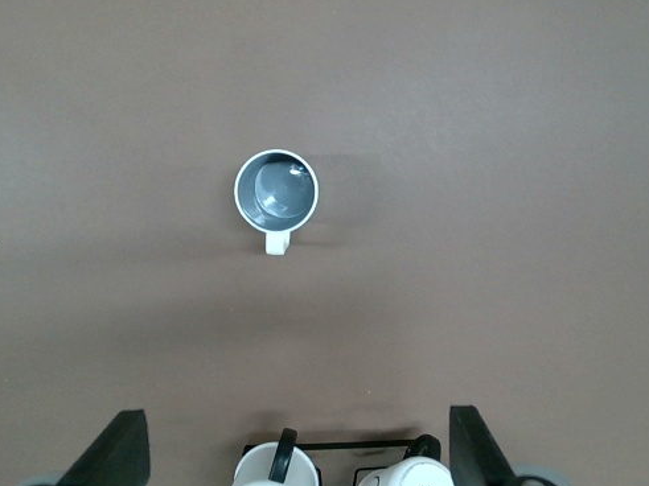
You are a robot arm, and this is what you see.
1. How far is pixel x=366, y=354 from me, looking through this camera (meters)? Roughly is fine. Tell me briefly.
Pixel x=366, y=354 is at a depth of 0.63 m.
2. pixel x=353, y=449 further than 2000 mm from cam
No
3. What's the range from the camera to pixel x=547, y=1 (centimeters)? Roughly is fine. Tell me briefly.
Pixel x=547, y=1 appears at a camera distance of 56 cm.
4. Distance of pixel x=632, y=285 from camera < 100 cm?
Yes
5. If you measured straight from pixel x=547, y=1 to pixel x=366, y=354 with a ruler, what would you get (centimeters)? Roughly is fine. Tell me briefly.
From pixel x=547, y=1 to pixel x=366, y=354 it is 46 cm.
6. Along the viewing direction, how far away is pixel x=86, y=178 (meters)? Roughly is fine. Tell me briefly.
Along the camera's viewing axis, pixel x=86, y=178 is 0.61 m out.
